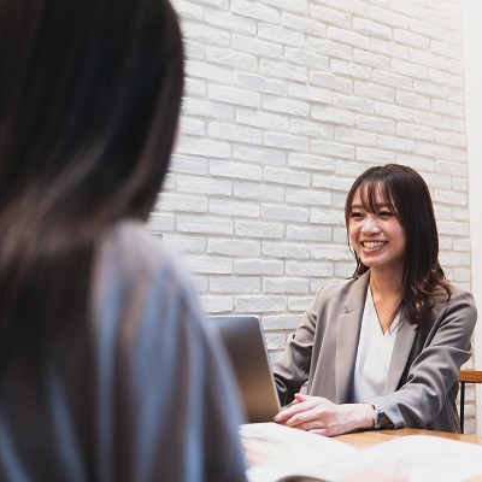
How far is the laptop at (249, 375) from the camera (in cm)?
156.2
